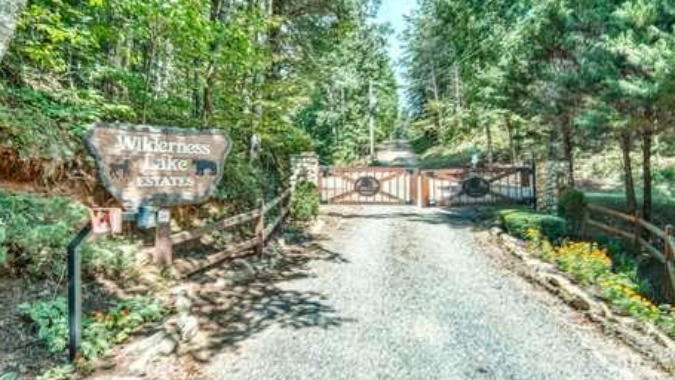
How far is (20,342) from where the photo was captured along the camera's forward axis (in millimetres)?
3247

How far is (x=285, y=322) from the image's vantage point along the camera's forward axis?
15.1ft

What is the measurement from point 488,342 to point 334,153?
87.5 feet

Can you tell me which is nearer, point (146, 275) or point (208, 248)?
point (146, 275)

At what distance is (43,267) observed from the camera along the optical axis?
4101 mm

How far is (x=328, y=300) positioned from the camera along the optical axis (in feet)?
17.4

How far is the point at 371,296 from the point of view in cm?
547

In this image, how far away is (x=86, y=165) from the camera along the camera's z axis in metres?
5.50

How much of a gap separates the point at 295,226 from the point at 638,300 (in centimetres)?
710

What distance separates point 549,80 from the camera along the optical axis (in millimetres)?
10370

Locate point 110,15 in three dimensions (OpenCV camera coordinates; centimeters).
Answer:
(-459, -354, 852)

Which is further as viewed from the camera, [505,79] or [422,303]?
[505,79]

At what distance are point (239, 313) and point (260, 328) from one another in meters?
0.49

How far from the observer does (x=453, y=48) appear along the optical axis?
78.0ft

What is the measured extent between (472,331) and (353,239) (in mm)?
4646

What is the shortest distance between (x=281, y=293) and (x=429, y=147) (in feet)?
117

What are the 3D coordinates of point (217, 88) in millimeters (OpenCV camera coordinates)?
(-2275, -1938, 7854)

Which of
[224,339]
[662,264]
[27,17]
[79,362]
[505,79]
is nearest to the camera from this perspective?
[79,362]

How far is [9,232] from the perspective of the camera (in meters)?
3.91

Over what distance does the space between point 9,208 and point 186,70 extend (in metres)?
4.57

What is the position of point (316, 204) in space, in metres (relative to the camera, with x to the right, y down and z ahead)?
(-0.51, 0.38, 10.49)

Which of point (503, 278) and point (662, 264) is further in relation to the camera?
point (662, 264)

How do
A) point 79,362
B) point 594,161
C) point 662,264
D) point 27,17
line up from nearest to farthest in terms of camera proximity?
point 79,362
point 27,17
point 662,264
point 594,161
